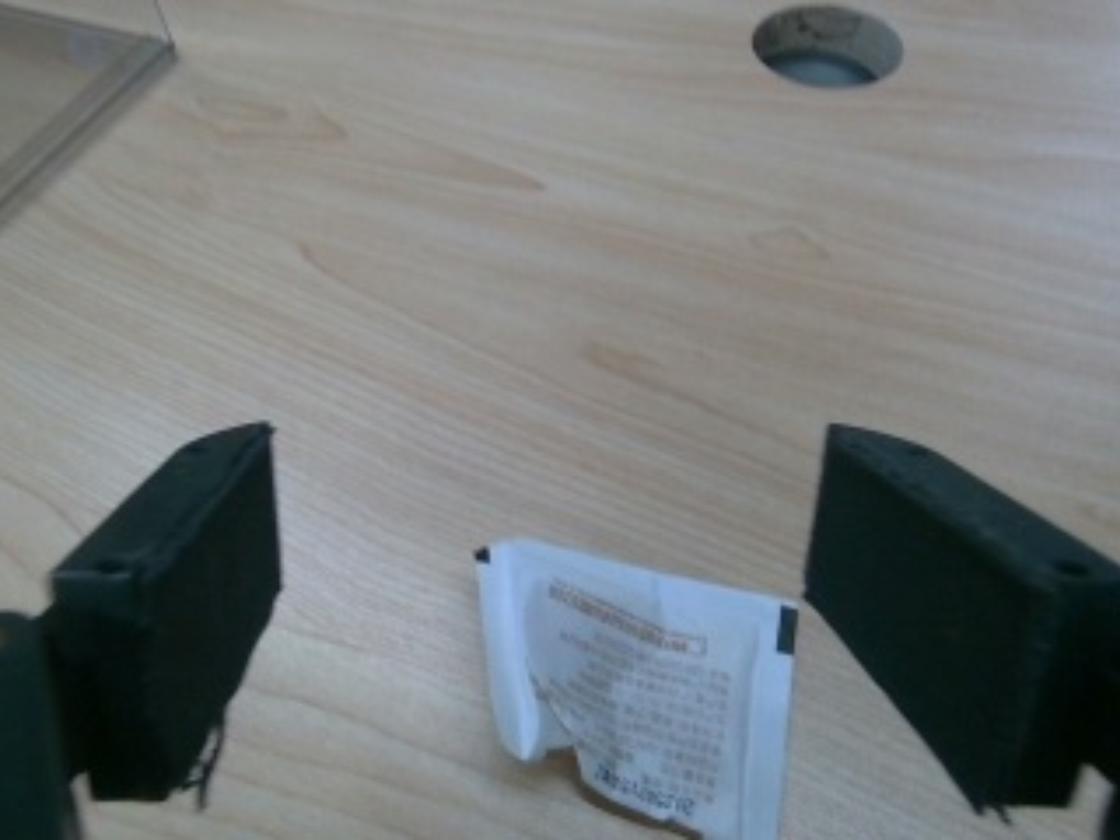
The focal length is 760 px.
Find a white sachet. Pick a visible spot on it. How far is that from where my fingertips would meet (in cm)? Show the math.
Where the fingertips would meet: at (538, 463), depth ≈ 11.2 cm
White sachet: at (642, 656), depth ≈ 15.4 cm
Ahead = object depth - fingertip depth = 15.4 - 11.2 = 4.2 cm
Right of the fingertips ≈ 2.5 cm
Down from the fingertips ≈ 4.2 cm
Straight-line distance = √(ahead² + right² + down²) = √(4.2² + 2.5² + 4.2²) = 6.4 cm
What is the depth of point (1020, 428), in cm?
17.8
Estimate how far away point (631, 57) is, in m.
0.265
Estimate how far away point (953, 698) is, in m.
0.074
